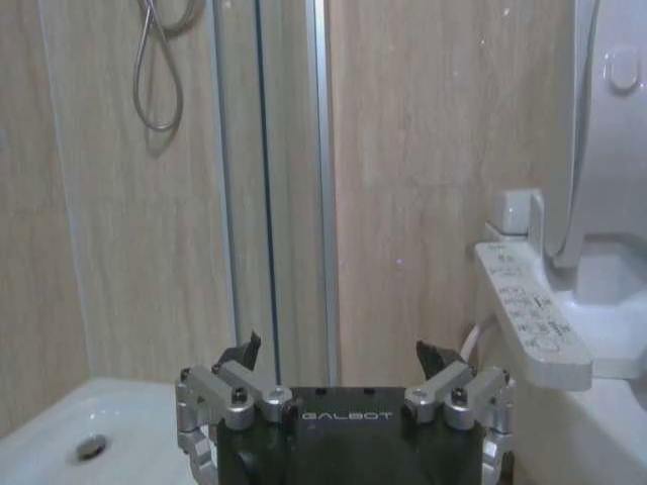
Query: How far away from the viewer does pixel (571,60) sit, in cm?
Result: Somewhere near 44.7 centimeters.
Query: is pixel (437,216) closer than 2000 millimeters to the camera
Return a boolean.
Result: true
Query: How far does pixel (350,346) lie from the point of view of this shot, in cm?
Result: Pixel (350,346) sits about 82.5 centimeters away.
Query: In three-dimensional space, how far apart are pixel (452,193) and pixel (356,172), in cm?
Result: ~23.8 centimeters
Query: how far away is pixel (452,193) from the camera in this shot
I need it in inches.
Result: Looks like 31.5 inches.
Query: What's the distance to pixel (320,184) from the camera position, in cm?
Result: Estimated at 80.7 centimeters.
